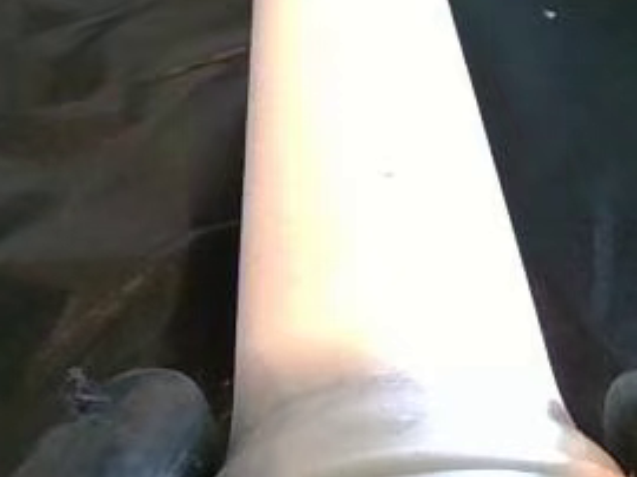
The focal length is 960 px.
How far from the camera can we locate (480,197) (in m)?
0.12

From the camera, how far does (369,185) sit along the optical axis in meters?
0.11

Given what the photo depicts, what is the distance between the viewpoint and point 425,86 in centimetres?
13.1

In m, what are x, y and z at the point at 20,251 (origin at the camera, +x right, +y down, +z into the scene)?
(-0.048, 0.002, 0.155)

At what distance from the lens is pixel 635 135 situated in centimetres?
17.5

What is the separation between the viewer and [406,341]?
93 mm

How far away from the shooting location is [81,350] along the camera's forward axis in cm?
14.3

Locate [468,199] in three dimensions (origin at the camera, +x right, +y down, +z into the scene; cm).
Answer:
(1.8, -0.5, 11.5)

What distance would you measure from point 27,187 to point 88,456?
0.10m

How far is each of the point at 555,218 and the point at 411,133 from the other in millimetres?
50

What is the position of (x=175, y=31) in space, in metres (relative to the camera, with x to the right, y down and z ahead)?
(-0.030, -0.044, 0.206)

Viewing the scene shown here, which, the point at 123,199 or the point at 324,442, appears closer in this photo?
the point at 324,442

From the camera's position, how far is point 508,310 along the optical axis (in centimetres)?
10.2

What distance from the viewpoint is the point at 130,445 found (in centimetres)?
7.8

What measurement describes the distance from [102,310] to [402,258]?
0.06 metres

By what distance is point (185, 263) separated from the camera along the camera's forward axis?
0.15 meters

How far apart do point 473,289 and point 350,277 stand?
0.043 feet

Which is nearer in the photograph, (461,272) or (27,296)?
(461,272)
